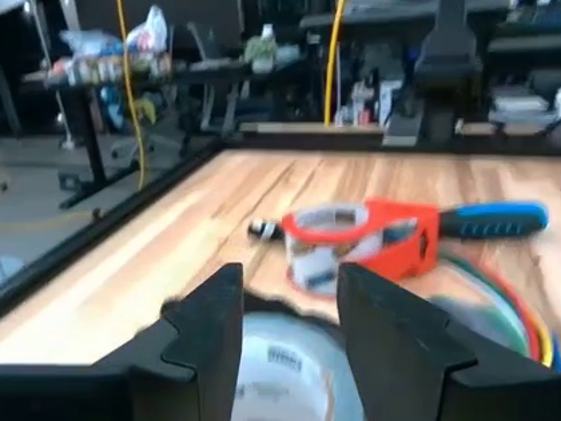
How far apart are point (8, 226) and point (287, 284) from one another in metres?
2.735

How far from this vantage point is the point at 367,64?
3.407 metres

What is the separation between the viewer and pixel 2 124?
4545 mm

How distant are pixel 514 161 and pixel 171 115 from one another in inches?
131.10

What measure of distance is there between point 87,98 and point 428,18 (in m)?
2.415

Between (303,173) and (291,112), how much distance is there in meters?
1.940

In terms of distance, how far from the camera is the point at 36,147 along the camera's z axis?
13.836 feet

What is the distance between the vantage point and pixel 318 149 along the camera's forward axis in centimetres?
74.3

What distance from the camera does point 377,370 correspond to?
0.082 metres

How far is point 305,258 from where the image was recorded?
36.6cm

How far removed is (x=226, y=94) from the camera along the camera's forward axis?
300.0 cm

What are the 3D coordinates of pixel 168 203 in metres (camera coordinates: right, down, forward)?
(-0.153, -0.009, 0.580)

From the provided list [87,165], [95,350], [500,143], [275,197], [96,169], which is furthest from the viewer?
[87,165]

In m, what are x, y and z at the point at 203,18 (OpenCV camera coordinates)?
(-0.623, -1.548, 3.429)

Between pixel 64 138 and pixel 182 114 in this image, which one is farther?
pixel 64 138

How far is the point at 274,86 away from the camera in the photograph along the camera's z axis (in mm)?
2291

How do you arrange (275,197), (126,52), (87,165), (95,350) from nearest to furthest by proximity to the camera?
(95,350), (275,197), (126,52), (87,165)

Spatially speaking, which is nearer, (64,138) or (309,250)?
(309,250)

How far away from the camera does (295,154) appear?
0.743m

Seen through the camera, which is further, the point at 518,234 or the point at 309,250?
the point at 518,234

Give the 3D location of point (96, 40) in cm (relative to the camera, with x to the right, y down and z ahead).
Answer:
(-106.9, -98.7, 241.9)

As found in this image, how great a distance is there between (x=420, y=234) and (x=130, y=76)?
213.8 centimetres

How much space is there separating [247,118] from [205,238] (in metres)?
2.738
